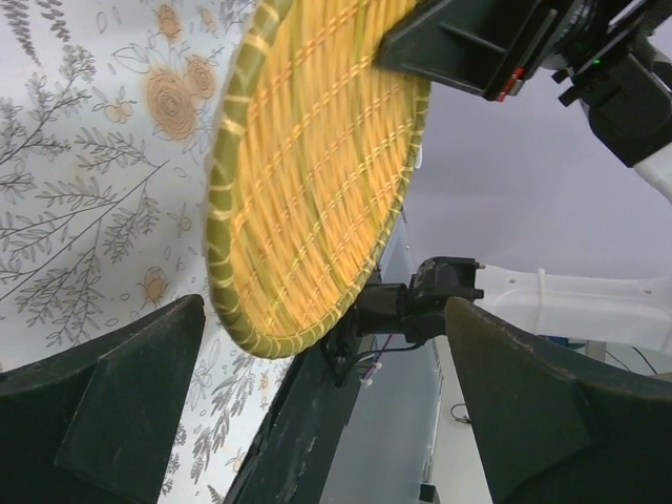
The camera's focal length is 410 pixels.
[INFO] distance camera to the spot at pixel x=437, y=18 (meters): 0.183
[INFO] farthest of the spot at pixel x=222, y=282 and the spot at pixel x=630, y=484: spot at pixel x=222, y=282
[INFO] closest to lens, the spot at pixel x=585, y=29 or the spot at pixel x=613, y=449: spot at pixel x=613, y=449
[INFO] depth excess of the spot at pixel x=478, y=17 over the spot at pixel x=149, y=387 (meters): 0.094
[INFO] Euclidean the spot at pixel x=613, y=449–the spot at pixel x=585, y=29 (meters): 0.279
